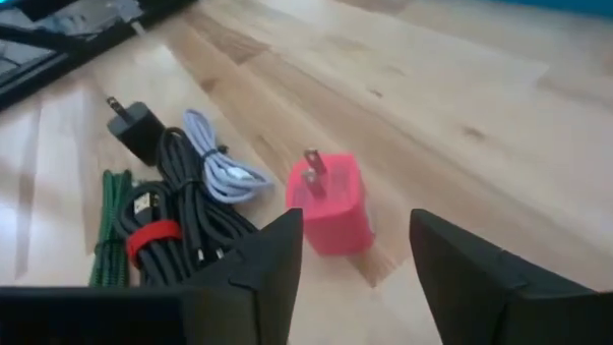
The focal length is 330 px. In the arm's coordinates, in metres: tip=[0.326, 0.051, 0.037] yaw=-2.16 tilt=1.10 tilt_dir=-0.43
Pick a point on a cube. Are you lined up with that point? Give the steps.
Cube: pixel (327, 205)
Spot straight below the gripper: (386, 283)
Offset right in the picture ≈ -0.017 m
Offset up in the picture ≈ 0.022 m
Picture right, in the arm's axes = (cos(yaw), sin(yaw)) = (cos(-2.16), sin(-2.16)) = (-0.556, -0.831)
Picture up, in the arm's axes = (-sin(yaw), cos(yaw)) = (0.831, -0.556)
Move = offset right * picture right + offset up * picture up = -0.017 * (-0.556, -0.831) + 0.022 * (0.831, -0.556) = (0.028, 0.002) m
Goal = tip + move = (0.326, 0.051) + (0.028, 0.002) = (0.354, 0.053) m
Length of the move = sqrt(0.028^2 + 0.002^2) = 0.028 m
Lined up (within 0.02 m)? 0.028 >= 0.02, so no
